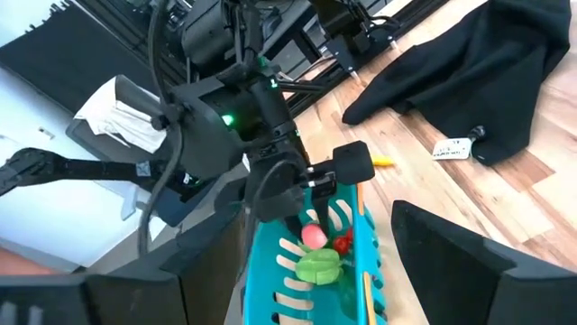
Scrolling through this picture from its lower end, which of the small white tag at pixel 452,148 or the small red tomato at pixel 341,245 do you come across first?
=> The small red tomato
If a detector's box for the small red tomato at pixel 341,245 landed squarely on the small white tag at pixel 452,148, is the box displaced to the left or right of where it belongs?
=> Right
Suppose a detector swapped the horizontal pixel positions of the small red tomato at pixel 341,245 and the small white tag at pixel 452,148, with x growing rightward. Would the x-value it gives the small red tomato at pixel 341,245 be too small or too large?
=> Too large
